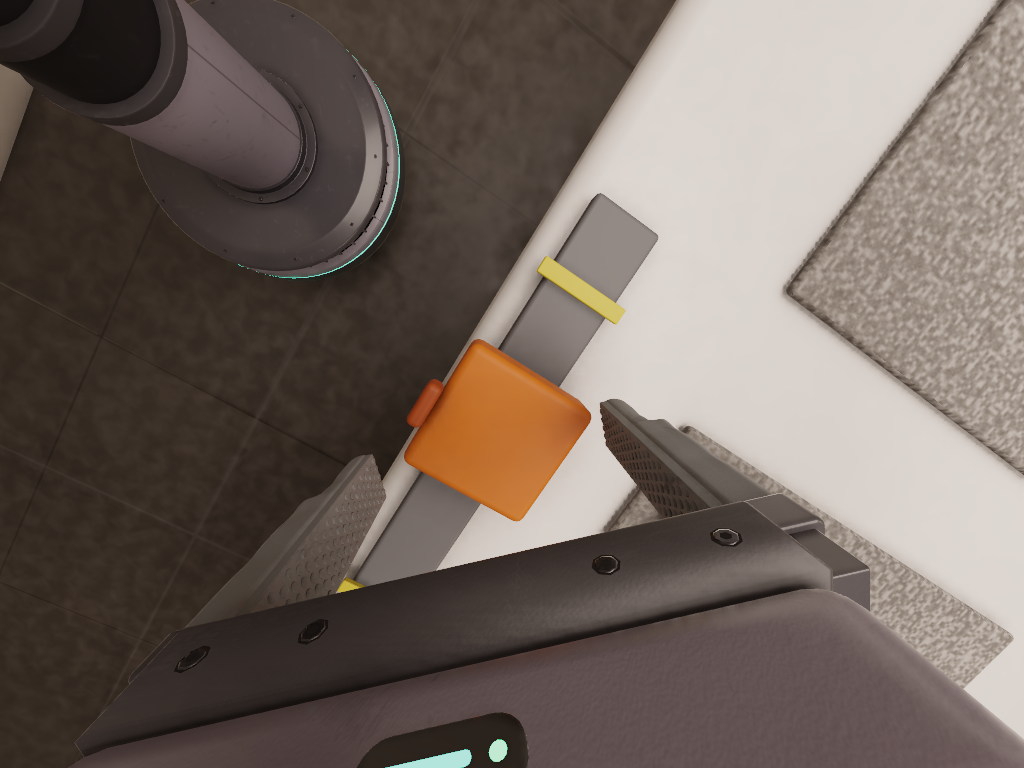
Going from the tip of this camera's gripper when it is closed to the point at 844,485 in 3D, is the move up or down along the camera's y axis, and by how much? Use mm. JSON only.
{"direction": "down", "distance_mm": 41}

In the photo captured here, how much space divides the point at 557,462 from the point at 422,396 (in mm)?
80

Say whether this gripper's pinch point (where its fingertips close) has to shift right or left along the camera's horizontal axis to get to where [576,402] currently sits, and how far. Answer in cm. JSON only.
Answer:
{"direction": "right", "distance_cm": 4.5}

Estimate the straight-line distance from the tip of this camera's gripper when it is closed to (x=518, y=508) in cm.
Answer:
4.5

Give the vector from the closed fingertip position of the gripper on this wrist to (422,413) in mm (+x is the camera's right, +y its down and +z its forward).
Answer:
(-32, -18, -6)

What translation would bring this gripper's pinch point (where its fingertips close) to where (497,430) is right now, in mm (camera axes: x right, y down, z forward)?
(2, -8, 13)

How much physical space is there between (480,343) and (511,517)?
0.10 meters

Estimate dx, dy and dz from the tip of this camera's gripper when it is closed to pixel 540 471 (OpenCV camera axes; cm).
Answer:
(2.5, 1.5, 1.9)

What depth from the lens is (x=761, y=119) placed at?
0.702 feet

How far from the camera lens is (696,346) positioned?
241 mm

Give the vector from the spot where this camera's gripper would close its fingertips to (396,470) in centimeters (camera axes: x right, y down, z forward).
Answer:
(-6.9, 2.7, 7.3)

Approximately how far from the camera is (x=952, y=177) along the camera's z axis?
0.22 metres

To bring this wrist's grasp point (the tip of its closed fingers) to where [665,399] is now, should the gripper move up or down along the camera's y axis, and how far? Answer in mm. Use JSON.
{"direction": "up", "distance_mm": 22}

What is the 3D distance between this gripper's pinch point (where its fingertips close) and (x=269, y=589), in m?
0.10

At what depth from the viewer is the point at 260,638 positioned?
64 mm

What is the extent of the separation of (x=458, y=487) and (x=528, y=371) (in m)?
0.07

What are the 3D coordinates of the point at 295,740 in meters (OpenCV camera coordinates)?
(-0.026, 0.043, 0.045)

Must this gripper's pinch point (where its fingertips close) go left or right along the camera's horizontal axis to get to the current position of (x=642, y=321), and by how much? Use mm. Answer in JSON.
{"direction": "right", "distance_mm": 92}

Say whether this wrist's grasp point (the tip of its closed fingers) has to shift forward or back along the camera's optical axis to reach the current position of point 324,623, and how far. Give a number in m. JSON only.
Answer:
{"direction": "back", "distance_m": 0.119}

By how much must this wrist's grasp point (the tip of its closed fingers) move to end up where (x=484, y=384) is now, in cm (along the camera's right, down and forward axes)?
(-0.4, -3.2, 0.7)
